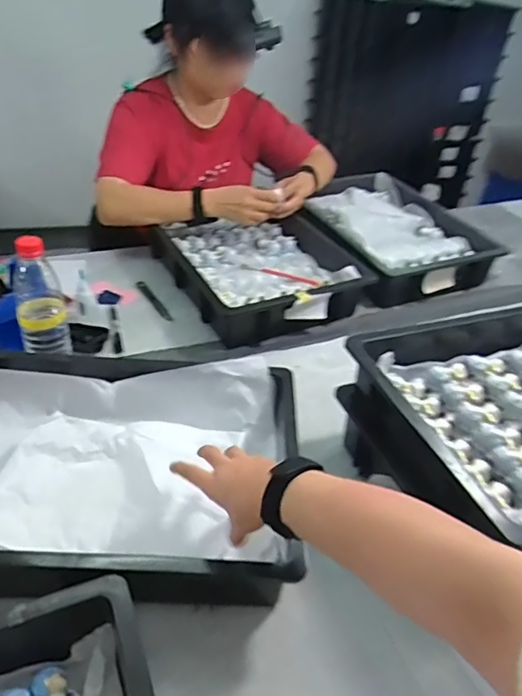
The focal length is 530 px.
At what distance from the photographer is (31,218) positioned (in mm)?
2145

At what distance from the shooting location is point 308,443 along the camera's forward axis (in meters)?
0.800

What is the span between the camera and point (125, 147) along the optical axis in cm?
110.7

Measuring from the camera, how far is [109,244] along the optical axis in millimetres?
1368

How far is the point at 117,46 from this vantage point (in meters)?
1.988

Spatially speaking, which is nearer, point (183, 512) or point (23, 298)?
point (183, 512)

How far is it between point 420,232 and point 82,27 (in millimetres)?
1577

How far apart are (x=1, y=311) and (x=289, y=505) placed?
0.583m

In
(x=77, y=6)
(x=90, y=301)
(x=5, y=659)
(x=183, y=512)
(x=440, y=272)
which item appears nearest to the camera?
(x=5, y=659)

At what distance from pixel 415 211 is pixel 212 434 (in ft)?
2.742

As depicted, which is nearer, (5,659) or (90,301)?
(5,659)

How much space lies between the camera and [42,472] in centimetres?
64.8

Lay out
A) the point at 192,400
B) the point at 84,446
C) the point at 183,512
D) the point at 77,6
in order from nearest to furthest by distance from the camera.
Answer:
the point at 183,512 < the point at 84,446 < the point at 192,400 < the point at 77,6

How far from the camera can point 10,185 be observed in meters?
2.109

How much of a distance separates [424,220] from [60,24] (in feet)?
5.284

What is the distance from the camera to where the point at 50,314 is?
0.787 metres

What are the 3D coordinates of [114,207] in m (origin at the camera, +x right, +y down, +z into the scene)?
(-0.283, -0.272, 1.031)

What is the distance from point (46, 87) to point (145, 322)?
61.52 inches

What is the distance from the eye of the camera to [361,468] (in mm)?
695

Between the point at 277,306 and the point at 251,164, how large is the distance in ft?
1.808

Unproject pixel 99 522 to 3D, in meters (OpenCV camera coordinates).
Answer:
(-0.185, 0.201, 0.614)

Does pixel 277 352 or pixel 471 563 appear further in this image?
pixel 277 352

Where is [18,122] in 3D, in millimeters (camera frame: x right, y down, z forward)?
(-927, -863, 2043)
